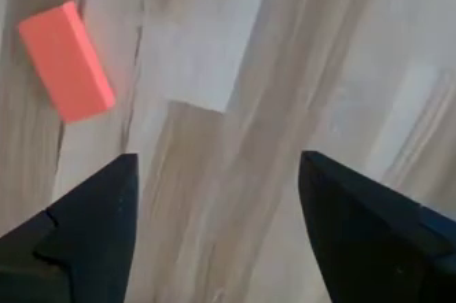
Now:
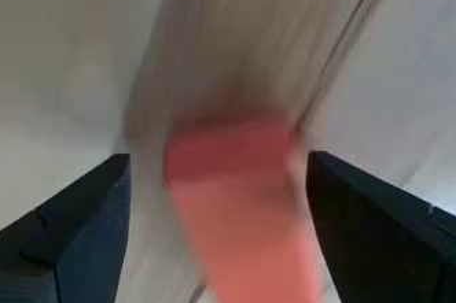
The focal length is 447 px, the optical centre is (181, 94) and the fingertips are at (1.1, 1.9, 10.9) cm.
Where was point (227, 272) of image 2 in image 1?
[61, 90]
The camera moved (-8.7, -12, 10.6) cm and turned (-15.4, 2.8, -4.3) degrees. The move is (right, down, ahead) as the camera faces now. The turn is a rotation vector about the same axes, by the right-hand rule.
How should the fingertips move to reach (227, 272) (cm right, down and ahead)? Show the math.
Same point in image 1: (61, 90)
Lens distortion: small
Corrected for the turn = (61, 90) rotated by (15.4, -2.8, 4.3) degrees = (37, -45)
Shift in y = -45 - 272 = -317 px
Pixels from centre = -45 - 94 = -139 px
Depth = (focal length × move down - pixels from centre × move ahead) / shift = (447 × (-12) - (-139) × 10.6) / (-317) = (-5364 - (-1473.4)) / (-317) = -3890.6 / (-317) = 12.3 cm
Right of the camera = (x - centre x) × depth / focal length = (227 - 181) × 12.3 / 447 = 1.3 cm
Down from the camera = (y - centre y) × depth / focal length = (272 - 94) × 12.3 / 447 = 4.9 cm
Offset = (right, down, depth) - fingertips = (1.3, 4.9, 12.3) - (1.1, 1.9, 10.9) = (0.2, 3.0, 1.4) cm
Between the fingers? no
